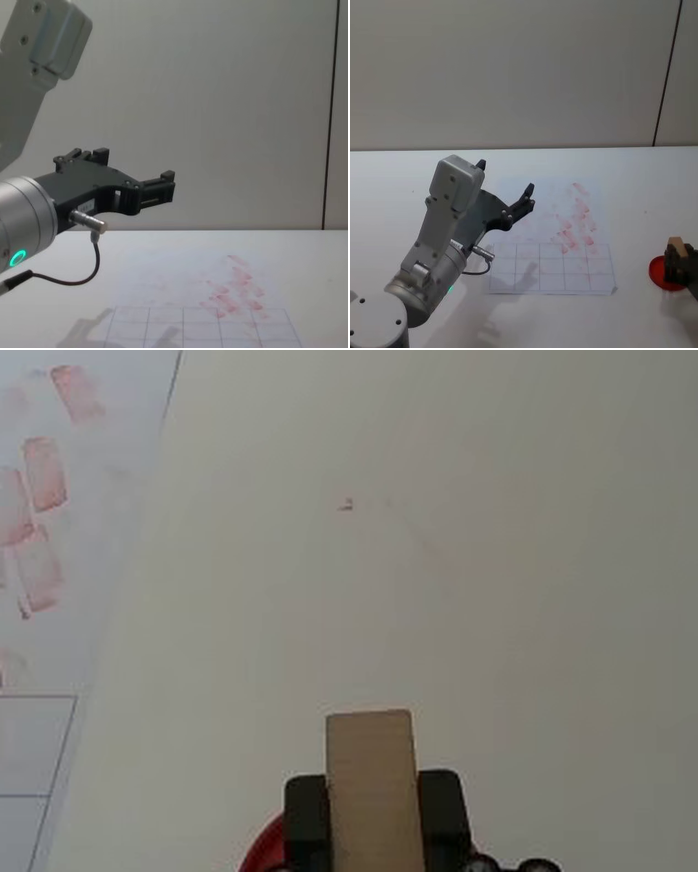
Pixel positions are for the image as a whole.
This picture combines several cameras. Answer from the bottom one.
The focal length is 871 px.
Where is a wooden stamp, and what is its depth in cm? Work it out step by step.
Pixel: (373, 786)
Endpoints: (331, 845), (423, 842)
Size in the image = √((423 − 331)² + (845 − 842)²) = 92 px
Physical size ≈ 1.7 cm
Distance = focal length × physical size / size in the image = 871 × 1.7 / 92 = 16.1 cm
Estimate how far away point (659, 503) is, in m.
0.31
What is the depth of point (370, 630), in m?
0.28
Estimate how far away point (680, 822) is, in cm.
23.3
